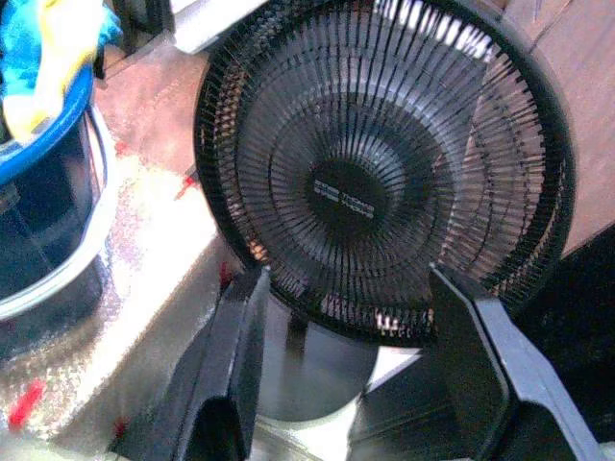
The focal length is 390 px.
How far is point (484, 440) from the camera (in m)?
0.08
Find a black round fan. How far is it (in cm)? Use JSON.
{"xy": [384, 163], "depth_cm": 31.8}
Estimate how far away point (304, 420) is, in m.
0.69
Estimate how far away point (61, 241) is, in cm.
35.3
